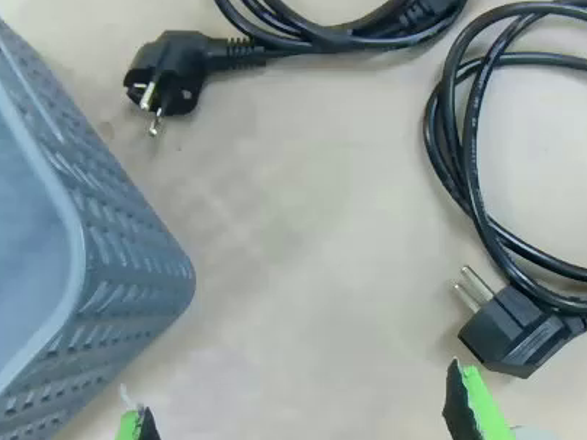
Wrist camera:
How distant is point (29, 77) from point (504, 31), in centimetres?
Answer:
They're about 22 cm apart.
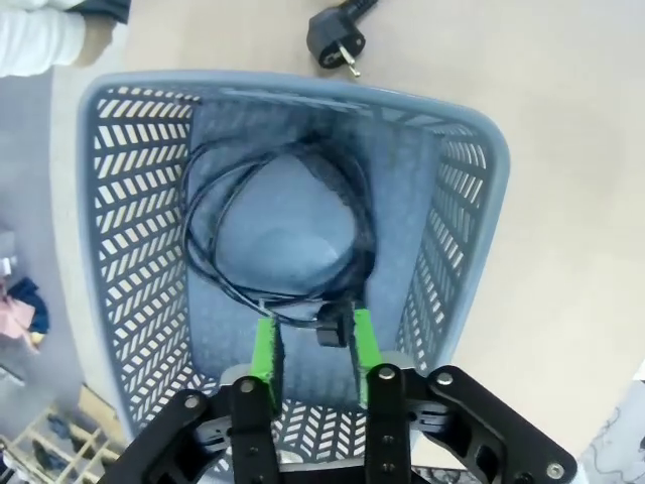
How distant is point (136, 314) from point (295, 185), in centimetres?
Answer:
They're about 16 cm apart.
